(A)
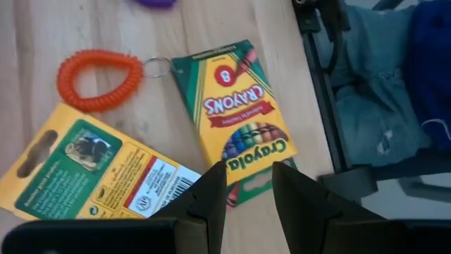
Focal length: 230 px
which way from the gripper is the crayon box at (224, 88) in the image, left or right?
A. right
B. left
B. left
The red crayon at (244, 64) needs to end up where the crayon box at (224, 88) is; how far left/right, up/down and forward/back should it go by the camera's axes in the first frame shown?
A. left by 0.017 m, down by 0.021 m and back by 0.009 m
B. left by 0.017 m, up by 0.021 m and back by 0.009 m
A. left by 0.017 m, down by 0.021 m and back by 0.009 m
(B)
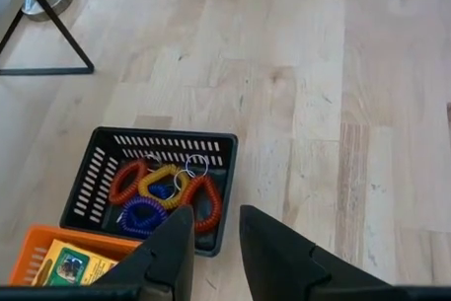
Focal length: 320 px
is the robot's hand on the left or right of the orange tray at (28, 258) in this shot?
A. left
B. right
B. right
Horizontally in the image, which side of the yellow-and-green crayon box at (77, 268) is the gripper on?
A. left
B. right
B. right
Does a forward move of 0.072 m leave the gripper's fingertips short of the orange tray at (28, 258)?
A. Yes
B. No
A. Yes
